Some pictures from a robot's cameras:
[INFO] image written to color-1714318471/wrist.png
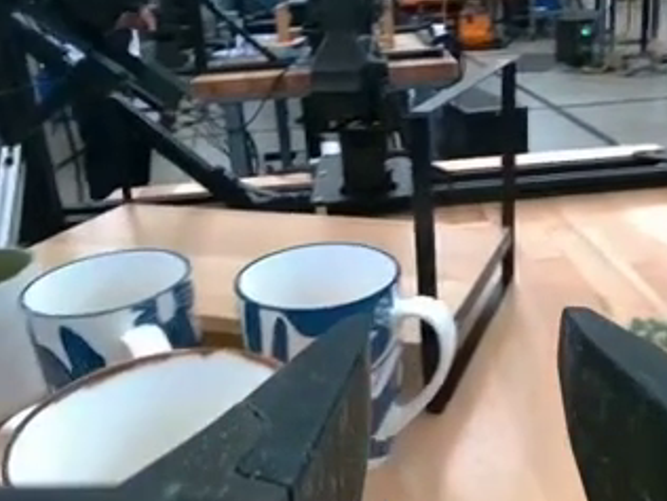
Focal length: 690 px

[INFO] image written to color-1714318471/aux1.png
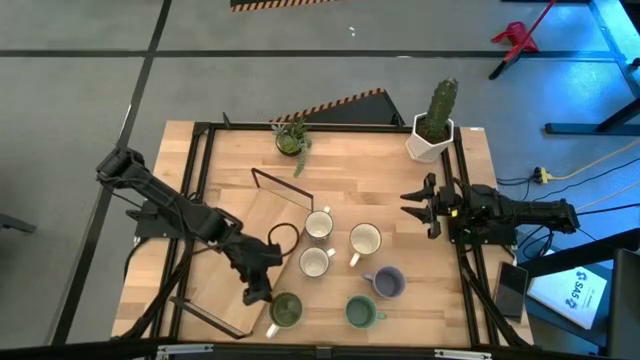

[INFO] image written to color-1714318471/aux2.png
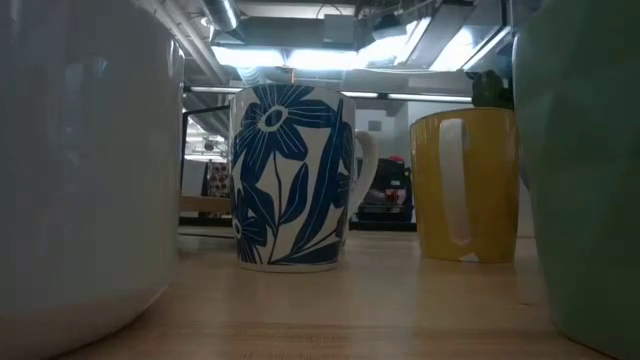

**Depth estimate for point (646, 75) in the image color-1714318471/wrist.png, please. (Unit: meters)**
4.813

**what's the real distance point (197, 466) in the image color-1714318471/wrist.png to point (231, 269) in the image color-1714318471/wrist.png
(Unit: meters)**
0.473

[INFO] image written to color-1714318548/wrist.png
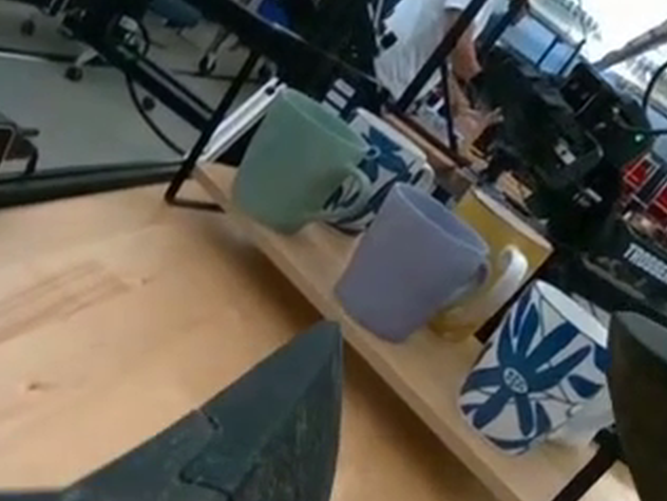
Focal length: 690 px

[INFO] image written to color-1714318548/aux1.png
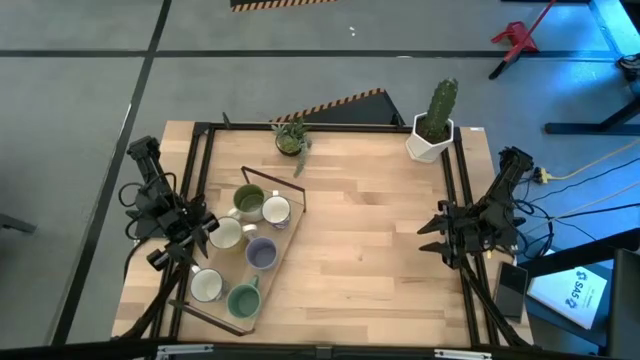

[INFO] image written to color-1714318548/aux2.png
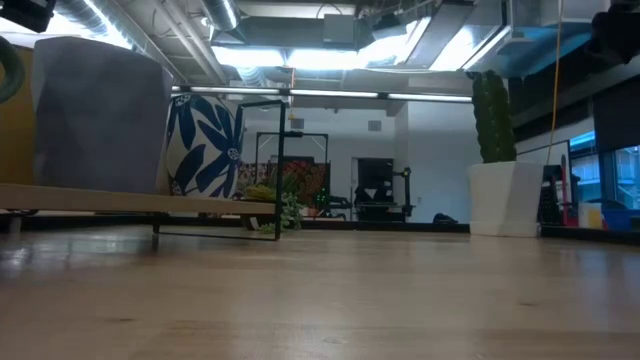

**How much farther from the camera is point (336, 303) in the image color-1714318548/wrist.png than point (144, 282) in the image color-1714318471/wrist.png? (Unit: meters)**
0.153

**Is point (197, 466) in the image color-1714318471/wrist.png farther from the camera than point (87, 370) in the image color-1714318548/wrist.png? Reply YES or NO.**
NO

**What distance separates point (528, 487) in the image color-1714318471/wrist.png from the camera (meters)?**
0.332

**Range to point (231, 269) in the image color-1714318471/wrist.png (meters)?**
0.533

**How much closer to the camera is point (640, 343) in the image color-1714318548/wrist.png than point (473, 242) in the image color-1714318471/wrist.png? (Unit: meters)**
0.432

